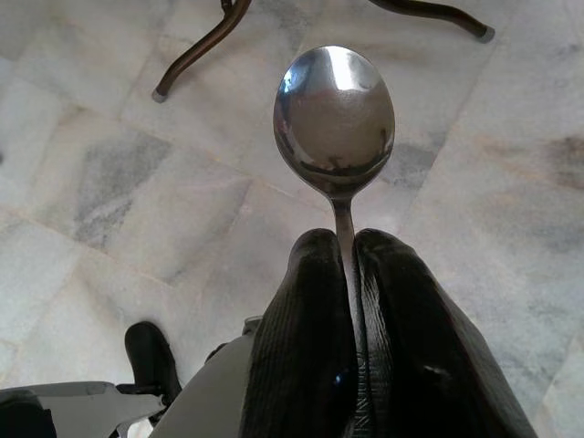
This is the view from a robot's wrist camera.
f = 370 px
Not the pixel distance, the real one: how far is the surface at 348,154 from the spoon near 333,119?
1.2 cm
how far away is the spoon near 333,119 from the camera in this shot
11.2 cm
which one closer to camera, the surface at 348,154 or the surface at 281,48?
The surface at 348,154
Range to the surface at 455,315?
6.5 cm
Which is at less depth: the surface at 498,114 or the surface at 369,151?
The surface at 369,151
